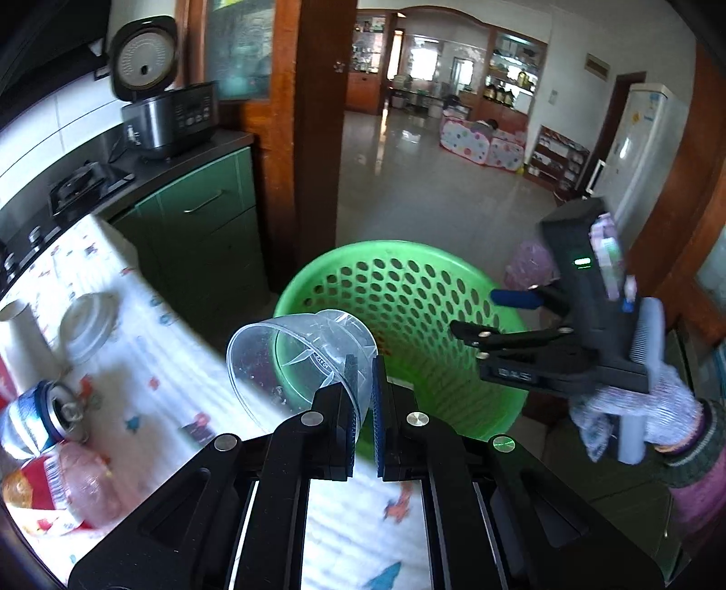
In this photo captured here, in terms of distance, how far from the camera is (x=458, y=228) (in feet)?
6.034

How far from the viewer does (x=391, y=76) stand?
4.042 m

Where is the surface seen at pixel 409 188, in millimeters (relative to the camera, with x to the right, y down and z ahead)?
(365, -859, 2172)

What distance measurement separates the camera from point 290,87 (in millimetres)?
573

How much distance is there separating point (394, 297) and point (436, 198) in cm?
194.9

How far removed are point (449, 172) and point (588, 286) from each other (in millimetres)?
2864

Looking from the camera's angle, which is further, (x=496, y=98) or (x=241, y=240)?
(x=496, y=98)

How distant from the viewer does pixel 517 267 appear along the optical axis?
4.442 ft

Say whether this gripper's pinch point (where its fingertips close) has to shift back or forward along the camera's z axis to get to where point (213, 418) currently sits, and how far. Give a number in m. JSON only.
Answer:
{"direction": "forward", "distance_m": 0.036}

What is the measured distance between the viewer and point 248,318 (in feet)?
3.550

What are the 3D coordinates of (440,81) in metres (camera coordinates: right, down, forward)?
(1.292, -3.616, 3.679)

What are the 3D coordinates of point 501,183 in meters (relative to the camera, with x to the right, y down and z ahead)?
(1.487, -1.202, 2.650)

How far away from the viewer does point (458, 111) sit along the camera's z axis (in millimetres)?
3641

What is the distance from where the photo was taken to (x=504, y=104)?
312.7cm

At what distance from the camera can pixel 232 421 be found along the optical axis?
168 mm

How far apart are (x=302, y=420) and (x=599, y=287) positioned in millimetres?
143

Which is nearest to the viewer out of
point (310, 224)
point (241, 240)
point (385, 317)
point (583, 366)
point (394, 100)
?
point (583, 366)

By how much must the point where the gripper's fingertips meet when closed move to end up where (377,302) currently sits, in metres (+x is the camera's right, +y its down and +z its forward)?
(0.017, -0.021, 0.276)

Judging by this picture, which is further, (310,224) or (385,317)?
(310,224)

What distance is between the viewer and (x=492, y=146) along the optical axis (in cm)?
277.9

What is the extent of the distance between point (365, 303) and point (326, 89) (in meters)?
0.702

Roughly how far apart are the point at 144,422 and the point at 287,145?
763 millimetres

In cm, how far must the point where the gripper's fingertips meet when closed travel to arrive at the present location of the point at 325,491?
9.6

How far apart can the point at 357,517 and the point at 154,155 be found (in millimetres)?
833

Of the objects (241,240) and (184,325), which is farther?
(241,240)

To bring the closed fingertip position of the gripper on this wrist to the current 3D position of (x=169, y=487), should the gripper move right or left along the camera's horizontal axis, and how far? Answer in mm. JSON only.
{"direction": "left", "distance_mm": 47}

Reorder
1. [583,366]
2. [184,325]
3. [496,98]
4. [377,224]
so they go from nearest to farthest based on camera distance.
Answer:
[583,366]
[184,325]
[377,224]
[496,98]
